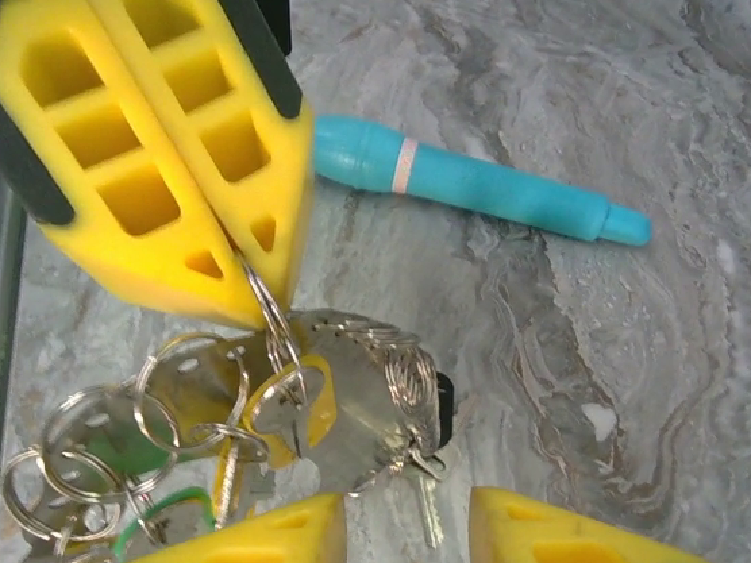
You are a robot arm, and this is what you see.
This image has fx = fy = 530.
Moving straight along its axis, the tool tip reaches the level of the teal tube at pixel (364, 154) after 282 mm.
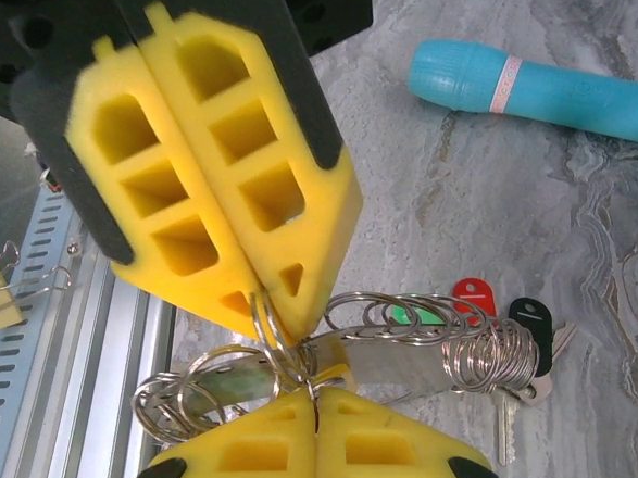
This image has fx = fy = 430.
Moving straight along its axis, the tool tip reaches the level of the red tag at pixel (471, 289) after 142 mm.
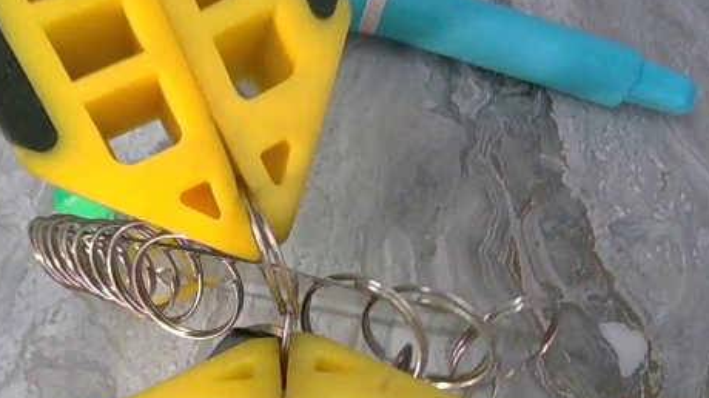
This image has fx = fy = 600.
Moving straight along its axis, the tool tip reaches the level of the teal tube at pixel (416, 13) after 236 mm.
